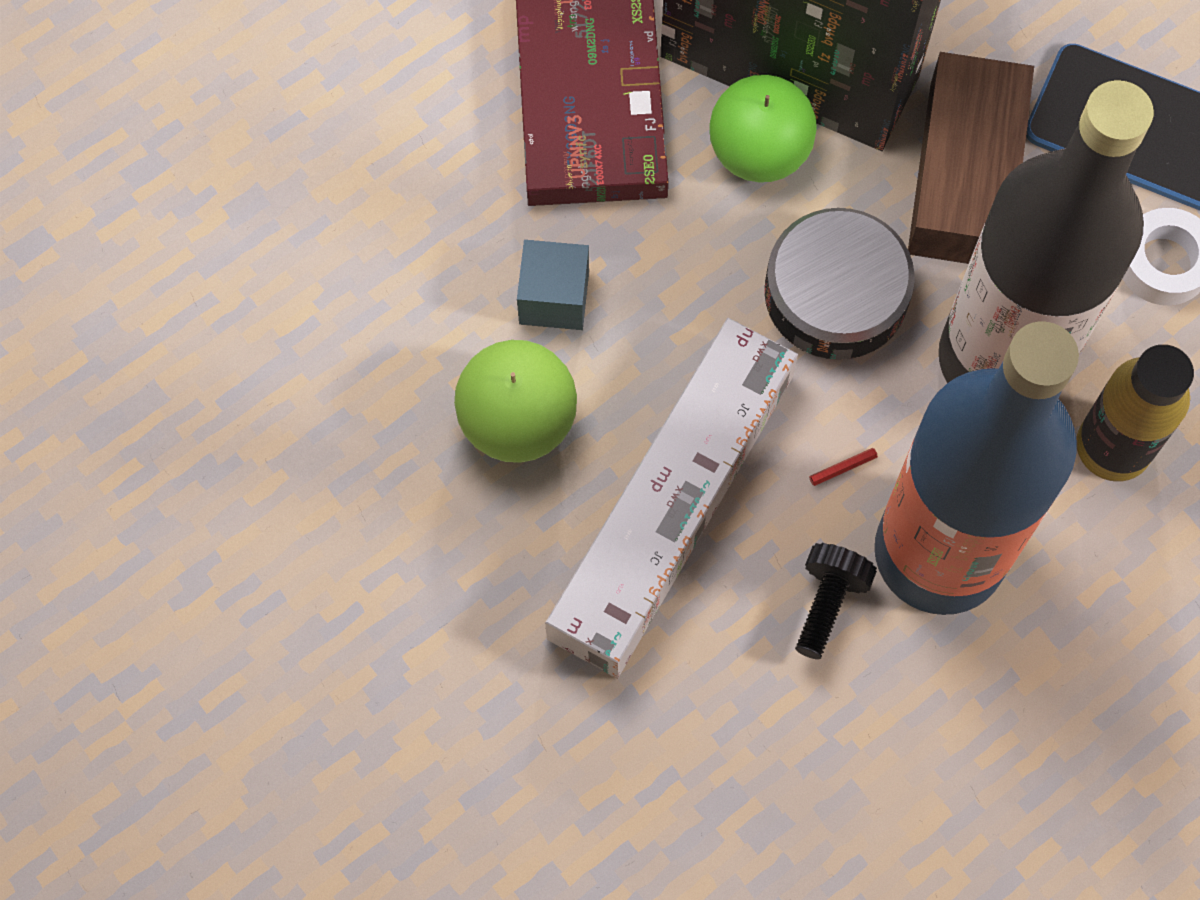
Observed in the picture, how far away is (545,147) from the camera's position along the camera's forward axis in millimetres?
1276

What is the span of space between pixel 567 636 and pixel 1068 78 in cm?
46.9

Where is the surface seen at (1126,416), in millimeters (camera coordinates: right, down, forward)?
(283, -18, 1150)

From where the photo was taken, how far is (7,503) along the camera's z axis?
1.226 m

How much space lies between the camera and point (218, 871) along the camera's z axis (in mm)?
1158

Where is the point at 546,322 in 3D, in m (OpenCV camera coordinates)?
(-0.031, -0.075, 1.255)

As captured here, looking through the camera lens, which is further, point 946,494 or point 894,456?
point 894,456

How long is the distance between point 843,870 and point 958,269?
1.192ft

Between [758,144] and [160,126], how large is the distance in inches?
14.40

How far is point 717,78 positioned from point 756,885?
48.8 centimetres

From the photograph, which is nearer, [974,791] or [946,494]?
[946,494]

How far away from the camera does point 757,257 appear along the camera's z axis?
1276mm

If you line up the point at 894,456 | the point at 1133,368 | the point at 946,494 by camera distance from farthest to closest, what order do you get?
1. the point at 894,456
2. the point at 1133,368
3. the point at 946,494

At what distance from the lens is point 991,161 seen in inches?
49.37

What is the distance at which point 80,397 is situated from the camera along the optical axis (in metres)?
1.248

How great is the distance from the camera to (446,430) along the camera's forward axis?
1.241m

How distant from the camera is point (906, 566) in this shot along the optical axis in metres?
1.157
